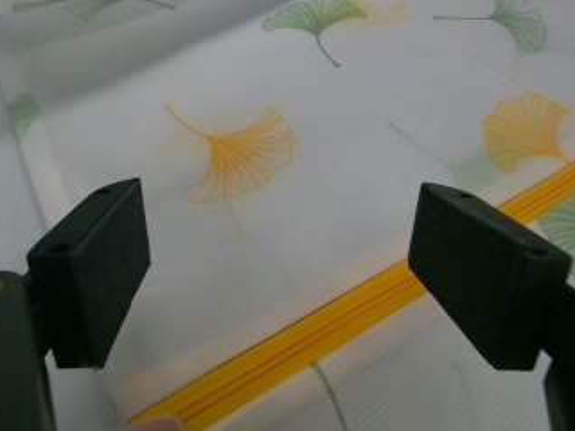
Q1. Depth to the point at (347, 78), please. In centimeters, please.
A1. Roughly 18.4 centimeters.

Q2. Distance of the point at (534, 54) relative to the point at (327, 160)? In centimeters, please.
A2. Roughly 13.3 centimeters.

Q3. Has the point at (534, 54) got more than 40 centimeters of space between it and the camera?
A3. No.

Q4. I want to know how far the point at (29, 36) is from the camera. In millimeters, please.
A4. Roughly 180 millimeters.

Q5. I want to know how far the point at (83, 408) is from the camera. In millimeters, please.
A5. Roughly 102 millimeters.

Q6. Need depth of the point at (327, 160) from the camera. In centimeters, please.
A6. Roughly 15.7 centimeters.

